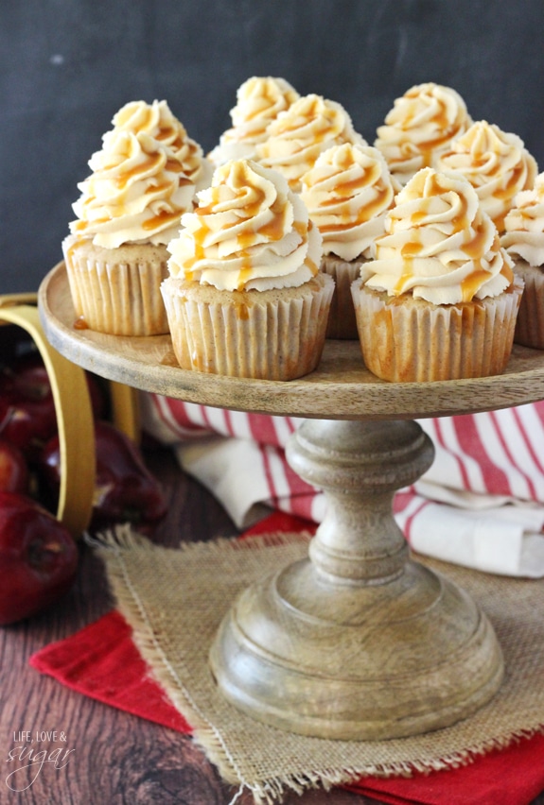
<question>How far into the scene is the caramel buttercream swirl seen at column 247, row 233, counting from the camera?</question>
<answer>25 inches, roughly.</answer>
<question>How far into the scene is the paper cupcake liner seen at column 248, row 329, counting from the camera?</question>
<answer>25 inches, roughly.</answer>
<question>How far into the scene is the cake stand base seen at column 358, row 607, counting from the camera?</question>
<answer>28 inches, roughly.</answer>
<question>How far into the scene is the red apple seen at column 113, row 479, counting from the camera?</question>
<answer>33 inches, roughly.</answer>
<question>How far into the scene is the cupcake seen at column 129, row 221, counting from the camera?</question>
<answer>27 inches, roughly.</answer>
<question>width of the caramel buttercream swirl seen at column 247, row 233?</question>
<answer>Maybe 2 inches.</answer>
